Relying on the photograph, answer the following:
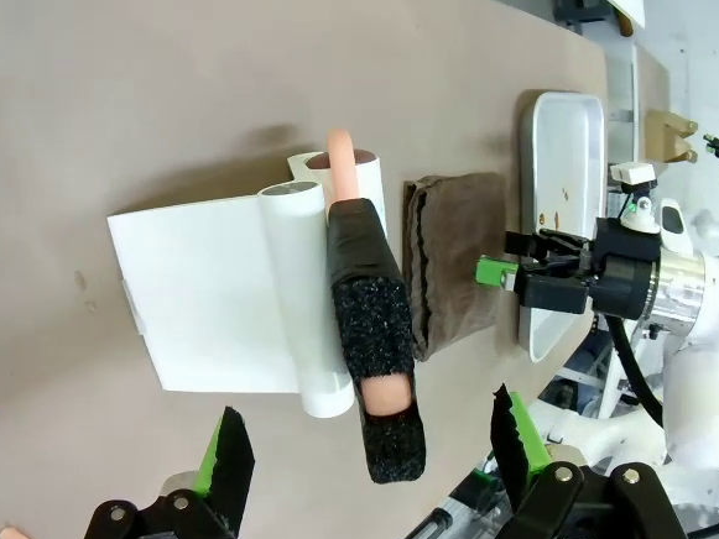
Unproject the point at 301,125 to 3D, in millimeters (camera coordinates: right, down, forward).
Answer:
(-36, -90, 269)

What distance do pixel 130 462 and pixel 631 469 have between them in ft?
0.826

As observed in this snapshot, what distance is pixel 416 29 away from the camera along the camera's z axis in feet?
1.067

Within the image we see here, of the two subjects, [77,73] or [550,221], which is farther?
[550,221]

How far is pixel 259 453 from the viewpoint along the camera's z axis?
11.52 inches

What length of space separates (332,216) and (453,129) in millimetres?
251

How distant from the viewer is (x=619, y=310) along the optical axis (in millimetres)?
343

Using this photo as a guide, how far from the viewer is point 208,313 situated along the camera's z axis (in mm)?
206

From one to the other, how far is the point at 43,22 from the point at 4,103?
0.042m

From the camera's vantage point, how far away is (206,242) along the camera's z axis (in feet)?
0.631

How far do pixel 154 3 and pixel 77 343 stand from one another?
0.586 ft

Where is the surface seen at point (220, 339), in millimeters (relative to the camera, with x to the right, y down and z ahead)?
(-68, 34, 211)

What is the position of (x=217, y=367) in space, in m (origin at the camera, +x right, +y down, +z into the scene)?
(-0.074, 0.050, 0.219)

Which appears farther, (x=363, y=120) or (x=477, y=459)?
(x=477, y=459)

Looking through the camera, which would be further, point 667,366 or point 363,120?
point 667,366

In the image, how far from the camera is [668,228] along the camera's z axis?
0.348 metres

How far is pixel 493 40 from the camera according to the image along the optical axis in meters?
0.409

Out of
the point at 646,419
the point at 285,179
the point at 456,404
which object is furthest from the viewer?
the point at 646,419

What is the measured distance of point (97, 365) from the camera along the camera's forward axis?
0.203 m

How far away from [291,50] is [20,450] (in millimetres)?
277

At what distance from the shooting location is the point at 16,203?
161 millimetres

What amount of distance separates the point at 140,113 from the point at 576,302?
34.5 centimetres

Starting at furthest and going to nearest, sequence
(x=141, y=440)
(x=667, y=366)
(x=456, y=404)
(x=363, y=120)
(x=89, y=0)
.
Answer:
(x=456, y=404) > (x=667, y=366) > (x=363, y=120) > (x=141, y=440) > (x=89, y=0)
